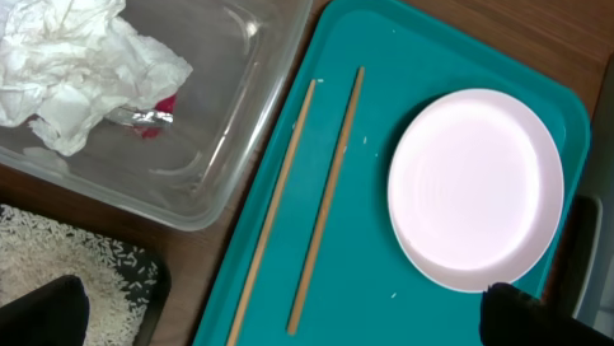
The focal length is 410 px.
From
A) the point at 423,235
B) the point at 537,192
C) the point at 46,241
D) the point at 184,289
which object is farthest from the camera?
the point at 537,192

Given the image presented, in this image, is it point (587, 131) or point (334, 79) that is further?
point (587, 131)

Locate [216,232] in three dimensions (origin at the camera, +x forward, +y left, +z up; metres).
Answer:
(0.346, 0.076, -0.049)

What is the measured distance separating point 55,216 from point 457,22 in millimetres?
396

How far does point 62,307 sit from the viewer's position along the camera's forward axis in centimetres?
8.4

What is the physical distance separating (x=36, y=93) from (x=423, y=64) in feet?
1.050

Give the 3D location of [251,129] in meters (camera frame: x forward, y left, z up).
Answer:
(0.254, 0.035, 0.027)

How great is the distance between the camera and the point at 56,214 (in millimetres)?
312

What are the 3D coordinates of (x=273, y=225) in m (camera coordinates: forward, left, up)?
(0.357, 0.029, -0.045)

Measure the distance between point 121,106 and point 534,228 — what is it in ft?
1.299

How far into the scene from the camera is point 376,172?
382mm

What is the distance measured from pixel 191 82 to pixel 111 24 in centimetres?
7.6

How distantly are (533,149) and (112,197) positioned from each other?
387mm

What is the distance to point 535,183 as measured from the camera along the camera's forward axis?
1.392 feet

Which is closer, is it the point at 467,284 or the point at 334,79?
the point at 334,79

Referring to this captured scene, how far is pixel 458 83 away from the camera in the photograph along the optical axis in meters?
0.401

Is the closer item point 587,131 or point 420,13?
point 420,13

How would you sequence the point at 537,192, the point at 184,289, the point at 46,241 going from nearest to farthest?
the point at 46,241
the point at 184,289
the point at 537,192

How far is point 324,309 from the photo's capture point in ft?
1.226

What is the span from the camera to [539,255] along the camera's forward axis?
1.362ft

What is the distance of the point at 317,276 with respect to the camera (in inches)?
14.57

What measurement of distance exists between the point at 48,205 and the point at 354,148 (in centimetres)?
25.5

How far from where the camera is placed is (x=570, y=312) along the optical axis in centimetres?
41.9
